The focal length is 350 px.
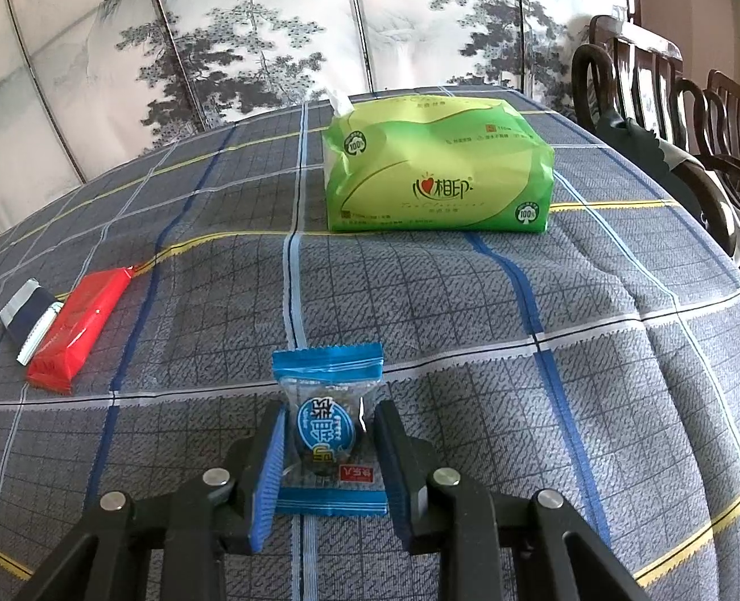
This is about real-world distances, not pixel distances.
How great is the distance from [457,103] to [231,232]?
0.164 meters

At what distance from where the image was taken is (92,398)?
0.449ft

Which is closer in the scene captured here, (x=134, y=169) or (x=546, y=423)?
(x=546, y=423)

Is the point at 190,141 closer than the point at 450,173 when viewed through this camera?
No

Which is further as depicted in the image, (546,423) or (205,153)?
(205,153)

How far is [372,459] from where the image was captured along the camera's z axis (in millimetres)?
107

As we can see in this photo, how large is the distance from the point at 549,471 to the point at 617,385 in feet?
0.171

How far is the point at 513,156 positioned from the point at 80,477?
0.272 meters

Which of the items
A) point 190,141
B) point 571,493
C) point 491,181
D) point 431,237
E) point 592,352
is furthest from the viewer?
point 190,141

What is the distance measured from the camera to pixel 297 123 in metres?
0.388

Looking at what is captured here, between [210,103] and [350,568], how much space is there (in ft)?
3.340

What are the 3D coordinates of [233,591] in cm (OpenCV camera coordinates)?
(-4.3, 10.0, 8.1)

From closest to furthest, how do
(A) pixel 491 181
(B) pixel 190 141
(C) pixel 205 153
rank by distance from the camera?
(A) pixel 491 181 < (C) pixel 205 153 < (B) pixel 190 141

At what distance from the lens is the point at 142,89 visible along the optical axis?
0.679m

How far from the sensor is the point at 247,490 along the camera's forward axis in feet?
0.217

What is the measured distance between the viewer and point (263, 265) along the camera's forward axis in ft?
0.570

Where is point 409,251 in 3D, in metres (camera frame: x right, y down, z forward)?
(0.020, -0.024, 0.171)

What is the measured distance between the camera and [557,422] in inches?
4.58

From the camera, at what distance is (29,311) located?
0.180m

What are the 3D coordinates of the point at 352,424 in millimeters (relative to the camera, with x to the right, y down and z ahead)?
(-5, 39, 105)

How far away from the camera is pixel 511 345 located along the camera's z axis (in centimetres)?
14.0

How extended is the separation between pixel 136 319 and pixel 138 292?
2.7 cm

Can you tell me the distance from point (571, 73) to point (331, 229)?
1.203 meters
